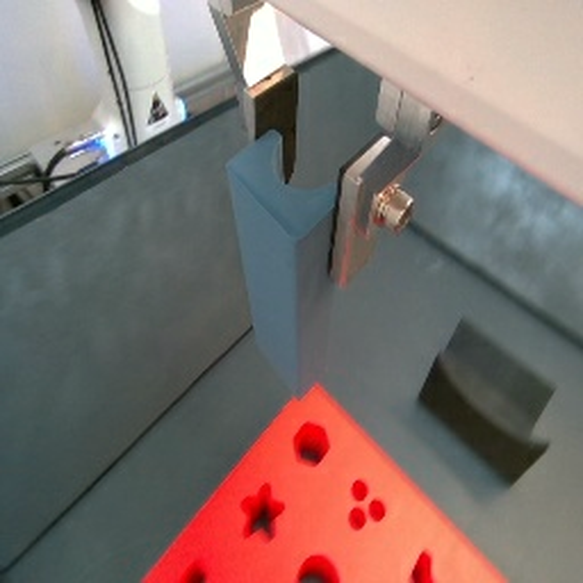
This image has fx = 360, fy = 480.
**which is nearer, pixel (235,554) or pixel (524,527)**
Pixel (235,554)

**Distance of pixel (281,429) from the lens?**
14.5 inches

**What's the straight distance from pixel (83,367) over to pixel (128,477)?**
4.0 inches

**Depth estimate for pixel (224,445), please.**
16.1 inches

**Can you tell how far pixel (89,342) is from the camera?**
15.0 inches

